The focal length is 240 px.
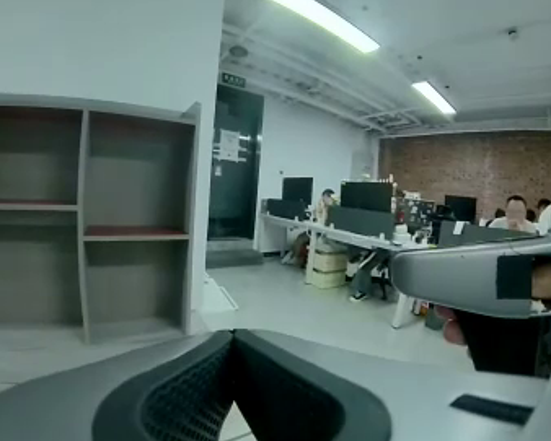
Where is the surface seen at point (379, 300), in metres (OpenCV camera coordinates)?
(1.194, 0.900, 2.748)

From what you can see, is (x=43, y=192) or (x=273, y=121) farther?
(x=273, y=121)

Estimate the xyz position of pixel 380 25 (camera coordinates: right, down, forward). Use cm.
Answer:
(112.9, -190.0, 204.4)

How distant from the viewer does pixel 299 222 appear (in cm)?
318.2

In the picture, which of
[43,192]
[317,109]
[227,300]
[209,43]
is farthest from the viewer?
[317,109]

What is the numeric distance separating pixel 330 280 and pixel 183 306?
2.595 meters

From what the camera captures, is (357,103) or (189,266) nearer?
(189,266)

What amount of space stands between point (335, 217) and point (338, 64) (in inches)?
77.68

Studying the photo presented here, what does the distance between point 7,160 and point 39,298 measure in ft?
1.222

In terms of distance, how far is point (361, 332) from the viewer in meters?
2.041

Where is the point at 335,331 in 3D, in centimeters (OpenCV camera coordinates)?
(52.3, 93.0, 202.4)

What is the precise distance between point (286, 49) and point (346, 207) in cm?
186.2

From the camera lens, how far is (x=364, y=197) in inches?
100.18

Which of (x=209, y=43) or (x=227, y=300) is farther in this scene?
(x=227, y=300)

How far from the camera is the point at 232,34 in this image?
6.862 feet

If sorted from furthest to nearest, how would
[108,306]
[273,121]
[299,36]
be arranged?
[273,121]
[299,36]
[108,306]

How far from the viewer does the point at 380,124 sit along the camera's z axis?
4895 millimetres

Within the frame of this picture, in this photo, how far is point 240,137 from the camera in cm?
357.7

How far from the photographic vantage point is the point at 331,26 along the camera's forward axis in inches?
63.52

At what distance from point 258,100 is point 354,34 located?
86.00 inches

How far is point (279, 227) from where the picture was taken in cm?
405.7

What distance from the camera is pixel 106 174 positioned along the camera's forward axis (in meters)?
0.519

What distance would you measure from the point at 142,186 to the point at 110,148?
0.130m
